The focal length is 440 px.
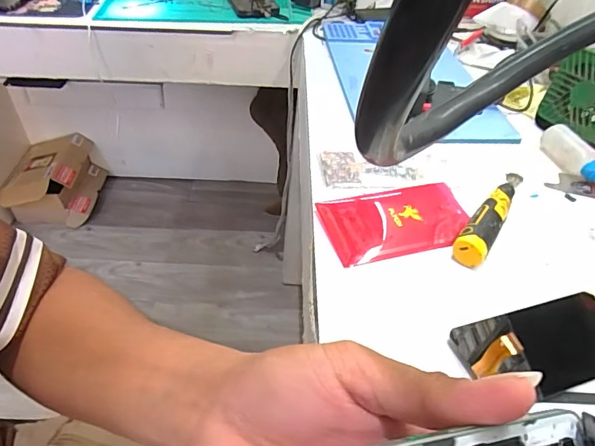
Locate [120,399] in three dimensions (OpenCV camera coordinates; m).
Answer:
(-0.101, 0.101, 0.243)

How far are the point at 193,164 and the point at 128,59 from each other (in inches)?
32.35

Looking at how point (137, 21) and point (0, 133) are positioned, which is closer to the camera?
point (137, 21)

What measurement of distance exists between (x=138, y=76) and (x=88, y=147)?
2.515ft

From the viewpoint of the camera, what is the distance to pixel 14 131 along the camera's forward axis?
4.617ft

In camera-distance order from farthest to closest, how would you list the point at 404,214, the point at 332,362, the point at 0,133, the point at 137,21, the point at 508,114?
the point at 0,133 → the point at 137,21 → the point at 508,114 → the point at 404,214 → the point at 332,362

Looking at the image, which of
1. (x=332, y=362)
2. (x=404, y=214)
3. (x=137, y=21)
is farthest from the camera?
(x=137, y=21)

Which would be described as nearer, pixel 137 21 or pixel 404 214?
pixel 404 214

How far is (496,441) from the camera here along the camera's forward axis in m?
0.153

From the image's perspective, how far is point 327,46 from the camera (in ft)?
2.692

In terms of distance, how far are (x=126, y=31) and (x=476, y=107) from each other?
0.753m

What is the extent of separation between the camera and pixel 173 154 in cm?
160.7

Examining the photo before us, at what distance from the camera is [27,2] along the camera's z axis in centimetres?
85.0

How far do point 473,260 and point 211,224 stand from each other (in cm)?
124.7

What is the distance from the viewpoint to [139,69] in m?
0.860

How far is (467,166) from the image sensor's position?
1.815 ft

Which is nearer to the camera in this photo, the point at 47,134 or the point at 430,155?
the point at 430,155

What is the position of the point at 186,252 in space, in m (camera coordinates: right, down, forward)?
(-0.377, 0.099, 1.452)

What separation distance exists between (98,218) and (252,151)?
1.983 ft

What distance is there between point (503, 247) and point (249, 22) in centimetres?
65.3

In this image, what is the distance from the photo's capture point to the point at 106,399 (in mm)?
250

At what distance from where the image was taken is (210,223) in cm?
157.9

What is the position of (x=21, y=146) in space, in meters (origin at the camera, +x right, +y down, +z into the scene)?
(-0.952, -0.264, 1.439)
